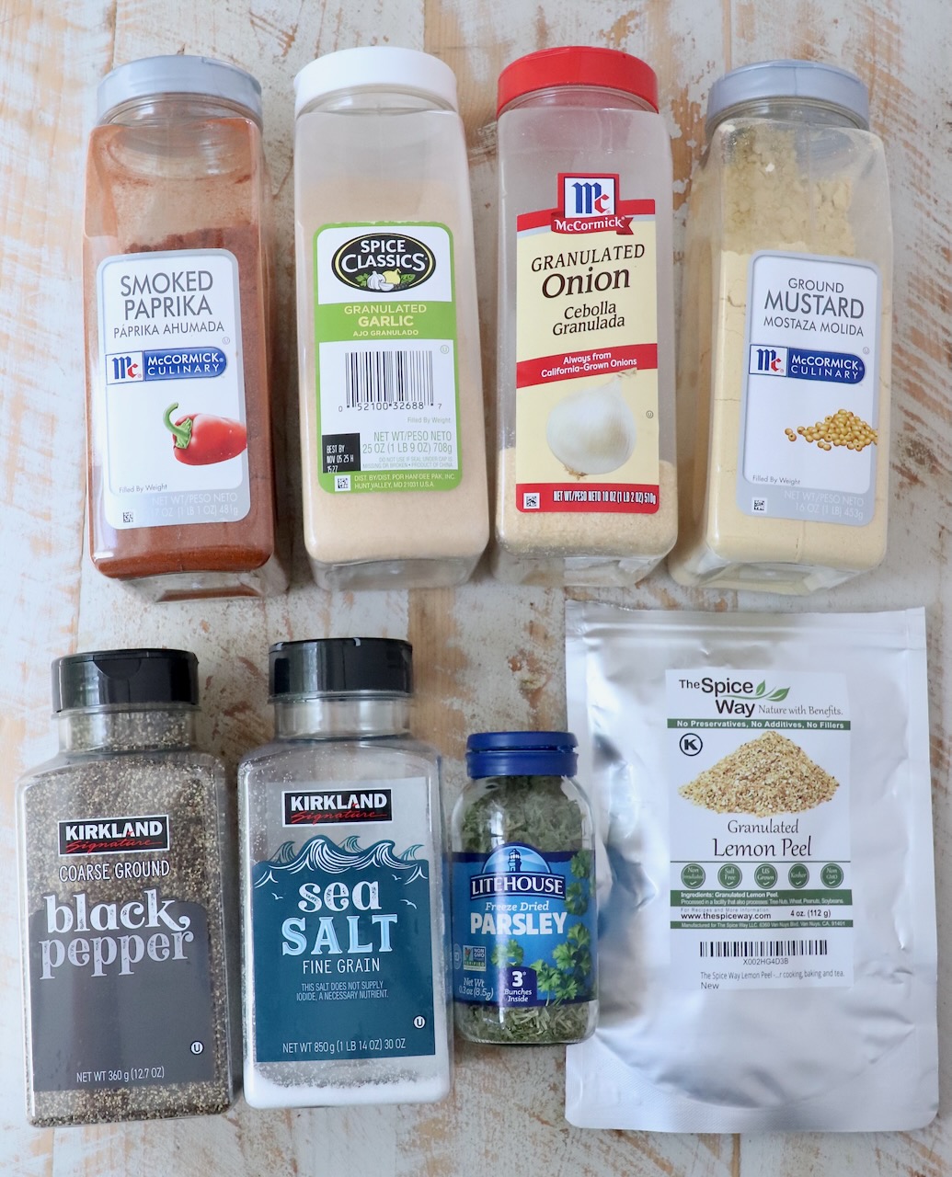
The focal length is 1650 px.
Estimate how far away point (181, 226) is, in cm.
64.1
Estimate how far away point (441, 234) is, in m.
0.643
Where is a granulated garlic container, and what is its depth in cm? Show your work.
Position in the image: (388, 324)
Opposite edges: (374, 46), (398, 588)
Size in the image = sqrt((398 - 374)^2 + (588 - 46)^2) = 543 px
Real size ≈ 21.0 cm
Depth = focal length * real size / size in the image = 1650 * 21.0 / 543 = 63.8 cm
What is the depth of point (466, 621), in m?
0.712
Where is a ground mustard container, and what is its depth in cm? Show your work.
Position in the image: (787, 335)
Opposite edges: (778, 588), (797, 62)
Size in the image = sqrt((797 - 778)^2 + (588 - 62)^2) = 526 px
Real size ≈ 21.0 cm
Depth = focal length * real size / size in the image = 1650 * 21.0 / 526 = 65.9 cm
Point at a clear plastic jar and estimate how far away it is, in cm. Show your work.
Position in the image: (177, 333)
Opposite edges: (177, 55), (188, 597)
Size in the image = sqrt((188 - 177)^2 + (597 - 55)^2) = 542 px
Real size ≈ 20.9 cm
Depth = focal length * real size / size in the image = 1650 * 20.9 / 542 = 63.6 cm
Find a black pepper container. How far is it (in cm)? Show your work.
Position in the image: (126, 900)
Opposite edges: (122, 1119), (126, 650)
Size in the image = sqrt((126 - 122)^2 + (1119 - 650)^2) = 469 px
Real size ≈ 17.9 cm
Depth = focal length * real size / size in the image = 1650 * 17.9 / 469 = 63.0 cm
